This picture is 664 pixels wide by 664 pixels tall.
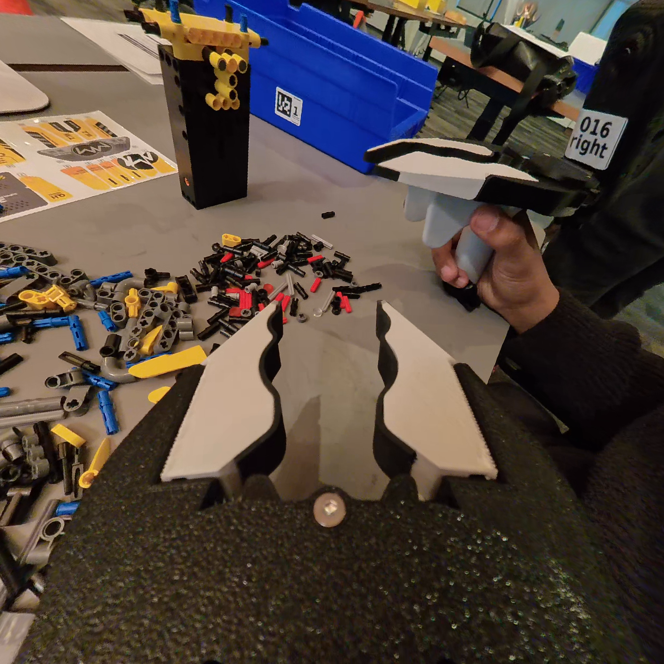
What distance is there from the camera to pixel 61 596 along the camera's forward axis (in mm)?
45

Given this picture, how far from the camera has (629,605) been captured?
0.137 m

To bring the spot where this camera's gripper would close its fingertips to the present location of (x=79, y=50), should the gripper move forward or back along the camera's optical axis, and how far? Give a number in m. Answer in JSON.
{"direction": "forward", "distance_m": 0.219}

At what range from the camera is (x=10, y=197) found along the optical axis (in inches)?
8.26

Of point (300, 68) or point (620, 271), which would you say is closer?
point (300, 68)

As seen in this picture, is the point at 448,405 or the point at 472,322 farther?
the point at 472,322

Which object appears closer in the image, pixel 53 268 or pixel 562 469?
pixel 53 268

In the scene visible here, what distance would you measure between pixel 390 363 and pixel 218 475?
64 mm

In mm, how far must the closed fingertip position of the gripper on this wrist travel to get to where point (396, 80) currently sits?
506

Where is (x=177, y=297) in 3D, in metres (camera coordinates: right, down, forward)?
(-0.107, -0.024, 0.193)

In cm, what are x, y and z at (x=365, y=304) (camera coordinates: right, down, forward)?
(2.9, -2.4, 24.6)

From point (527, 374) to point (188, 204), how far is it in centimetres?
38.7

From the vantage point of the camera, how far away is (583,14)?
428.4 centimetres

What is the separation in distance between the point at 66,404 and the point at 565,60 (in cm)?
170.8

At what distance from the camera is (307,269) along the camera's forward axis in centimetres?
25.2

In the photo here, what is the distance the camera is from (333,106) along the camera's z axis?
34.4 cm

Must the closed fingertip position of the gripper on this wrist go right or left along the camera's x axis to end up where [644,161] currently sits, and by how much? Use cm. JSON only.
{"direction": "right", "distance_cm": 72.9}

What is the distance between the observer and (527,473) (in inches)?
2.44

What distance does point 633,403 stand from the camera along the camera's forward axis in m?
0.256

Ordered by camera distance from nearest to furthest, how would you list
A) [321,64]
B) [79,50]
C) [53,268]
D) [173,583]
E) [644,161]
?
[173,583] → [53,268] → [321,64] → [79,50] → [644,161]

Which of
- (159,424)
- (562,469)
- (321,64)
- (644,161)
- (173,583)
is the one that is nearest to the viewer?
(173,583)

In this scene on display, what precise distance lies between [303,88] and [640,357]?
46.9 cm

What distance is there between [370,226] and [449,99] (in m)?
5.216

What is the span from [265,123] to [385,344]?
0.439 metres

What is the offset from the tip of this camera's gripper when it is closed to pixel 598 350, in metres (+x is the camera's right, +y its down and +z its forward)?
(0.252, 0.032, 0.110)

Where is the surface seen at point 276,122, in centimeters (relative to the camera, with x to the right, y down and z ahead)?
(-7.9, -29.6, 39.4)

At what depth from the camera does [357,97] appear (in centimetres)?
32.5
